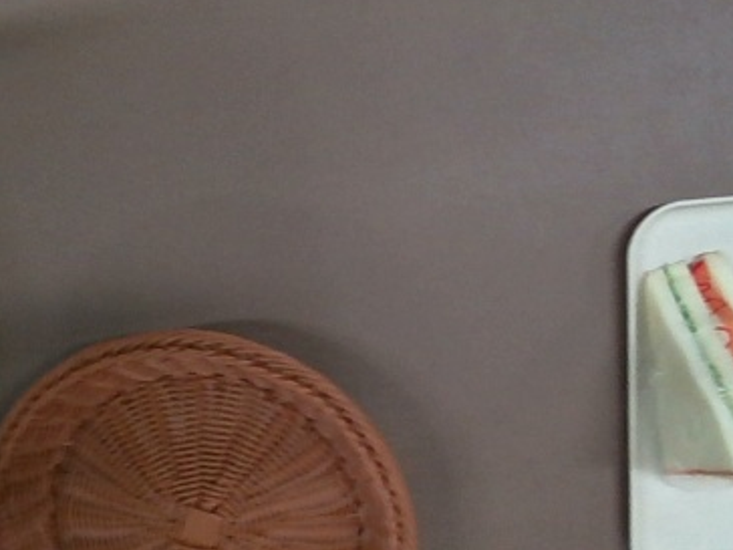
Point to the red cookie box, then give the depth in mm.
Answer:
The camera can't see the red cookie box from here.
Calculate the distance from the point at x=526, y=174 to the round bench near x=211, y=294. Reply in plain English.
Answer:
I don't see a round bench.
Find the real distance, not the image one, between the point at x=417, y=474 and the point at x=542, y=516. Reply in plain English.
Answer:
From the point at x=417, y=474 to the point at x=542, y=516 it is 94 mm.
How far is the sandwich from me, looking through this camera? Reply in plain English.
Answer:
Relative to the camera, the sandwich sits at a depth of 478 mm.
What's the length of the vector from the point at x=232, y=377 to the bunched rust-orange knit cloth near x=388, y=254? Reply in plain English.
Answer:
I can't answer that: there isn't a bunched rust-orange knit cloth in the photo.
